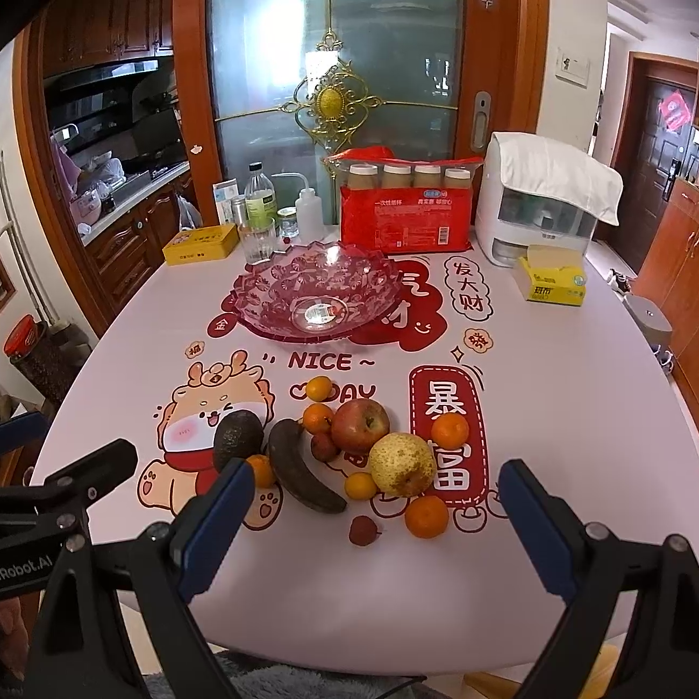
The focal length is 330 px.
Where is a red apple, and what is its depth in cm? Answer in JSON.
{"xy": [362, 421], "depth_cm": 35.2}
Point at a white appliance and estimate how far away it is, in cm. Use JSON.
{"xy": [543, 192], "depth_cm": 49.0}
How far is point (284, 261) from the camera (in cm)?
56.4
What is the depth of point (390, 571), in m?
0.290
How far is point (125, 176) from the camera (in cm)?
115.0
